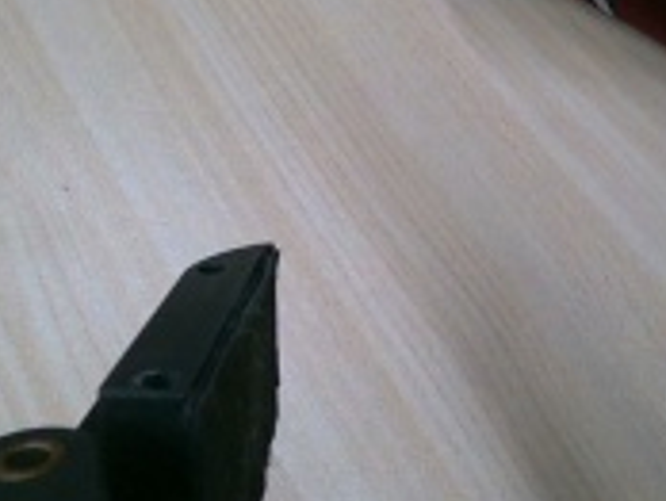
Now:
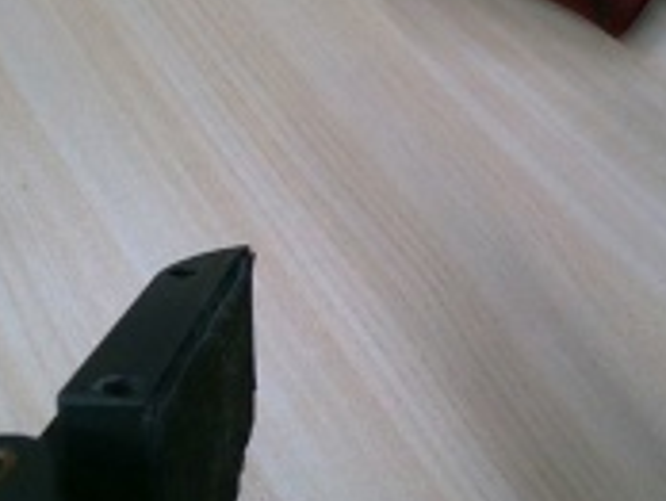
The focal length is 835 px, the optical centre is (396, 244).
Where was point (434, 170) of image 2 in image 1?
[503, 204]
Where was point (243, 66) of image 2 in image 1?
[302, 75]
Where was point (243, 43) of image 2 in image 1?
[303, 50]
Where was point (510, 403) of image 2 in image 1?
[574, 461]
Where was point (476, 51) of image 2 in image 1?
[554, 78]
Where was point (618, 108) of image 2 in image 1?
out of view
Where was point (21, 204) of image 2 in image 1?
[62, 207]
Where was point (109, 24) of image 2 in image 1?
[160, 18]
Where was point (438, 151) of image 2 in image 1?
[508, 184]
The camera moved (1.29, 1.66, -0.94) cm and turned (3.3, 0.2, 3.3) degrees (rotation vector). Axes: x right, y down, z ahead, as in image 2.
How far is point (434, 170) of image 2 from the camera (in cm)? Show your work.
Same point in image 1: (503, 204)
Lens distortion: small
Corrected for the turn = (503, 204) rotated by (-3.3, -0.2, -3.3) degrees = (499, 246)
Shift in y = 246 - 170 = 76 px
Pixels from centre = 246 - 244 = 2 px
Depth = (focal length · move down - pixels from centre · move ahead) / shift = (835 · 1.66 - 2 · (-0.94)) / 76 = (1386.1 - (-1.88)) / 76 = 1387.98 / 76 = 18.3 cm
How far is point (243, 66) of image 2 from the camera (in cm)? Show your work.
Same point in image 1: (302, 75)
Lens distortion: small
Corrected for the turn = (302, 75) rotated by (-3.3, -0.2, -3.3) degrees = (292, 130)
Shift in y = 130 - 66 = 64 px
Pixels from centre = 130 - 244 = -114 px
Depth = (focal length · move down - pixels from centre · move ahead) / shift = (835 · 1.66 - (-114) · (-0.94)) / 64 = (1386.1 - 107.16) / 64 = 1278.94 / 64 = 20.0 cm
